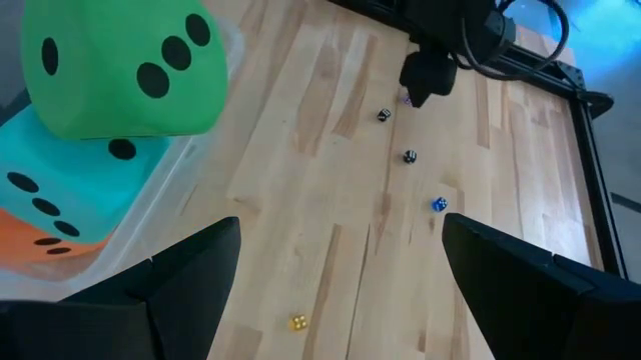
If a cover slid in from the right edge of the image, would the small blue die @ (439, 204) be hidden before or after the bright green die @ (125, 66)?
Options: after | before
before
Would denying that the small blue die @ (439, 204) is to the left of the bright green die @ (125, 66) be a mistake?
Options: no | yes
no
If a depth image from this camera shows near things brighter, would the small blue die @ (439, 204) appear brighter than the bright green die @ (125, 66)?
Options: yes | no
no
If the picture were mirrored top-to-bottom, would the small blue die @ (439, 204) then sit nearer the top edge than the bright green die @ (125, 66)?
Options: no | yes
yes
